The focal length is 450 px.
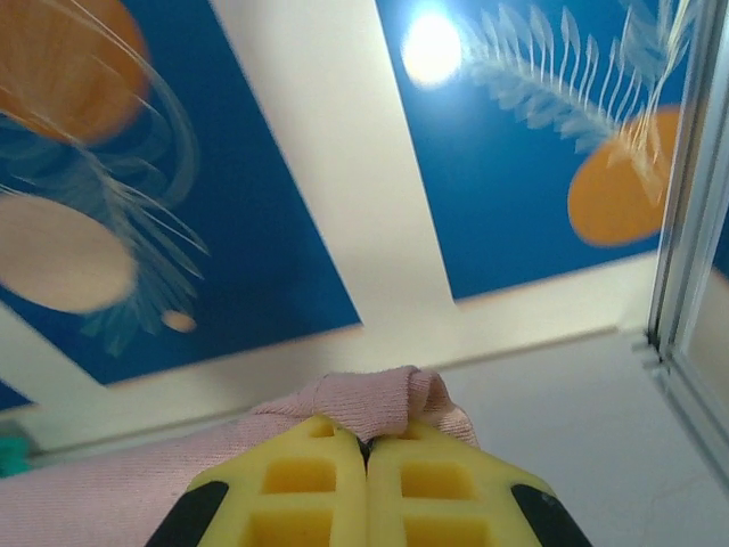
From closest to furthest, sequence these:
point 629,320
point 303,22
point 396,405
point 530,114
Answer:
point 396,405, point 303,22, point 530,114, point 629,320

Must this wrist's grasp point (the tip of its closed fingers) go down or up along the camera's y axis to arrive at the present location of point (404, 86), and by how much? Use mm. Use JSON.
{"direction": "up", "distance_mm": 201}

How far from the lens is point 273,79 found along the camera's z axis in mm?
391

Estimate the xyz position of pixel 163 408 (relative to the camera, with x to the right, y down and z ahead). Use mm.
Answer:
(-318, 216, 712)

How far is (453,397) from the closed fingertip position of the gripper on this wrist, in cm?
56.4

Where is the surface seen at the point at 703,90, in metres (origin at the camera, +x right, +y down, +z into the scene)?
(0.308, -0.165, 0.401)

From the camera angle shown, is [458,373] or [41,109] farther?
[458,373]

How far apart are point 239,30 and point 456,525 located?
0.40 m

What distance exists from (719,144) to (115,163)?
22.80 inches

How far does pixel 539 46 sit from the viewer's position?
38.2cm

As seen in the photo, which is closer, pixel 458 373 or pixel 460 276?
pixel 460 276

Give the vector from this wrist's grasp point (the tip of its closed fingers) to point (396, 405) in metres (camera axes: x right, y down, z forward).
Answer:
(0.005, -0.011, -0.015)

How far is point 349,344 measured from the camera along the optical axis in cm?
62.8

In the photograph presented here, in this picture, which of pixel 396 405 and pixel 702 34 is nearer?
pixel 396 405

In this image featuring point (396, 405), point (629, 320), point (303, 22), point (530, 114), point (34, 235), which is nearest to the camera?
point (396, 405)

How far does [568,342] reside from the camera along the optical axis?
24.87 inches

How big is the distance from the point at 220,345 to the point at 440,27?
0.47 meters

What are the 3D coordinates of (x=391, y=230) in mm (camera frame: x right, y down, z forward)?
(32, -48, 502)

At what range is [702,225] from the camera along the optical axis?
1.564 feet

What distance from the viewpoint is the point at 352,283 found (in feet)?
1.81

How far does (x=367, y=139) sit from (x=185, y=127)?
171 millimetres

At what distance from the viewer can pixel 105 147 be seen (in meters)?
0.42

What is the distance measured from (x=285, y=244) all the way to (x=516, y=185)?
260 millimetres

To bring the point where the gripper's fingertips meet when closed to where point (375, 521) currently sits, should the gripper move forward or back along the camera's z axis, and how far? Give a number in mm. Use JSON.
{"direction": "back", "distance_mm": 39}

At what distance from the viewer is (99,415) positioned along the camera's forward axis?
720 mm

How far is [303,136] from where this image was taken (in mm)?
426

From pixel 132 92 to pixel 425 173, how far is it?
282 millimetres
